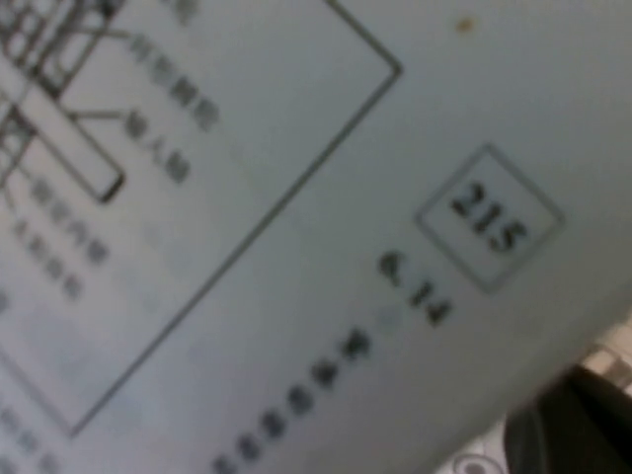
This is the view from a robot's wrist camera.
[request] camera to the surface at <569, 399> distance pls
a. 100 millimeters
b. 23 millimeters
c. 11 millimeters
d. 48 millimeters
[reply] a
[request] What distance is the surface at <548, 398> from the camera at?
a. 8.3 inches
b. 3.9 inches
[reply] b
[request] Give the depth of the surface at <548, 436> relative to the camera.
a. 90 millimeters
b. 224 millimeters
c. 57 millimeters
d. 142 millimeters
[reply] a
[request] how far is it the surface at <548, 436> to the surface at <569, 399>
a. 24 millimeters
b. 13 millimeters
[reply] b
